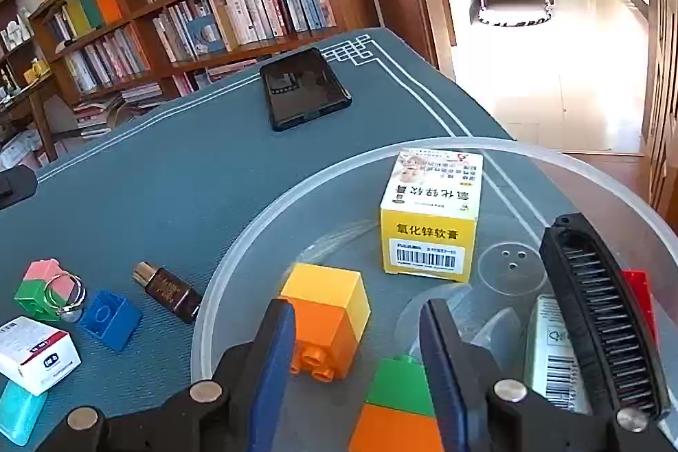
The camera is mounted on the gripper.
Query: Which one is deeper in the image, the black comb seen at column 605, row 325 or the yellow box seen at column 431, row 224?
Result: yellow box
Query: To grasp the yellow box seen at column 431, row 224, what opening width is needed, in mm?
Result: 44
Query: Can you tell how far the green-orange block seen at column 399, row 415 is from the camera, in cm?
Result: 13.0
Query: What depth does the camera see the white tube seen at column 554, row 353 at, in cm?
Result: 14.2
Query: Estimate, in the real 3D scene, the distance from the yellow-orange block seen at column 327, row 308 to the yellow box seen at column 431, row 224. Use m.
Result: 0.059
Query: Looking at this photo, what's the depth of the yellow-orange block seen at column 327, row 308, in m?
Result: 0.171
